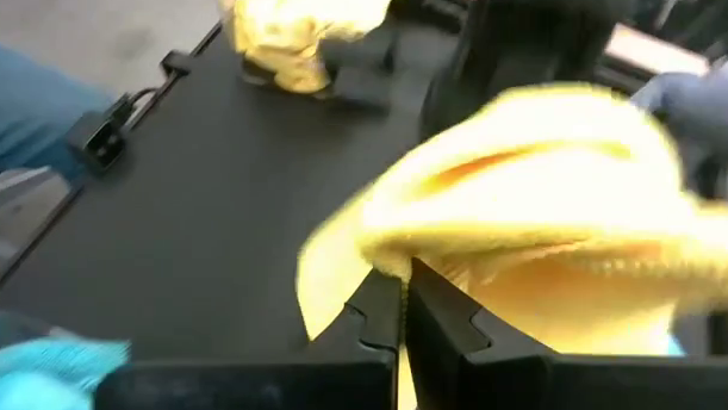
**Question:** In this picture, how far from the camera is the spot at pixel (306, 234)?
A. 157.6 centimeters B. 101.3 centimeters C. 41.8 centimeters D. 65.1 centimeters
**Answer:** C. 41.8 centimeters

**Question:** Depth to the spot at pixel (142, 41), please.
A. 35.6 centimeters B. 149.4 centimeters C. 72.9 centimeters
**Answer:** B. 149.4 centimeters

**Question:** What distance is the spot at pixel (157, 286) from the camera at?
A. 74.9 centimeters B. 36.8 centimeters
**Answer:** B. 36.8 centimeters

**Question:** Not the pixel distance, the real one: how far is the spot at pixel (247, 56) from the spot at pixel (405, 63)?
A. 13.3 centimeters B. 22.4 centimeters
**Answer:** B. 22.4 centimeters

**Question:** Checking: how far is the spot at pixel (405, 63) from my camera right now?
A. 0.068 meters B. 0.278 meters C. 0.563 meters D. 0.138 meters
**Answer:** C. 0.563 meters

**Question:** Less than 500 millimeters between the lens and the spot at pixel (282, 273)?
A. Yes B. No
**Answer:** A. Yes

